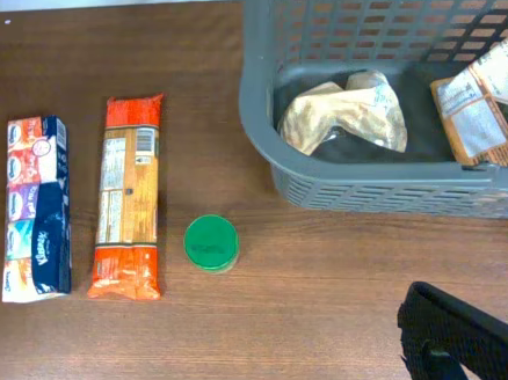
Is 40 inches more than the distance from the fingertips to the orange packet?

Yes.

